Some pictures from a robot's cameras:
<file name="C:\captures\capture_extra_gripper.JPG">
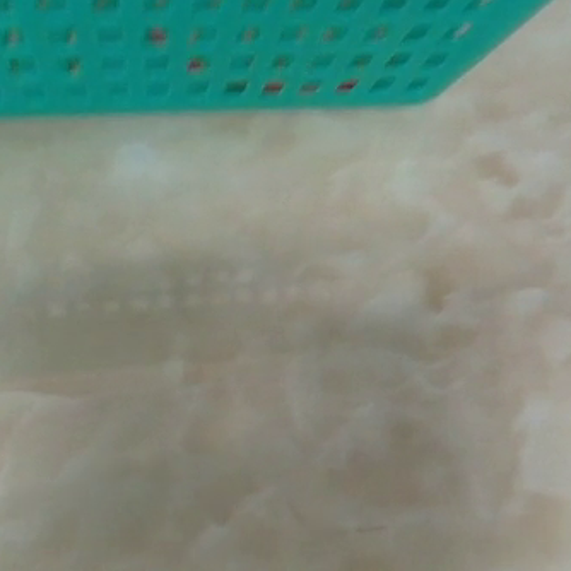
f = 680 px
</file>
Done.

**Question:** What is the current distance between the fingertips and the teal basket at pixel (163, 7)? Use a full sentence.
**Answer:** Right now, the teal basket at pixel (163, 7) is 4.1 inches from the gripper tips.

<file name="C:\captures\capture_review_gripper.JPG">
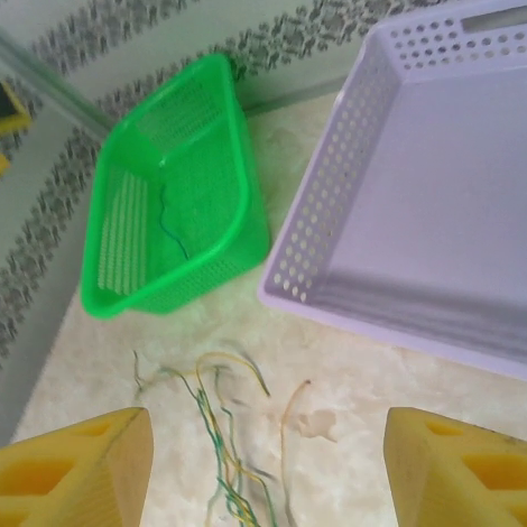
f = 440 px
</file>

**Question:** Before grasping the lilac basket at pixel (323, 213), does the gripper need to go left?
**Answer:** no

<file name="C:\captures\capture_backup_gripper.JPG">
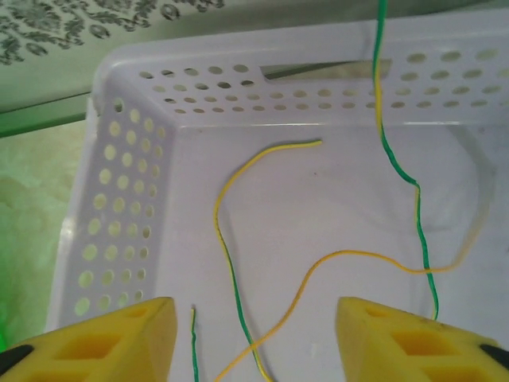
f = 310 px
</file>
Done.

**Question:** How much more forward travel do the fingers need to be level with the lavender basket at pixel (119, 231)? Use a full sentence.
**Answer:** Only counting the approach direction, the lavender basket at pixel (119, 231) is forward of the fingertip plane by 3.8 inches.

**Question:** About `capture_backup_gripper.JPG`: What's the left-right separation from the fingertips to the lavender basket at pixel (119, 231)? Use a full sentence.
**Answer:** The left/right displacement of the lavender basket at pixel (119, 231) relative to the tool tip is 3.3 inches to the left.

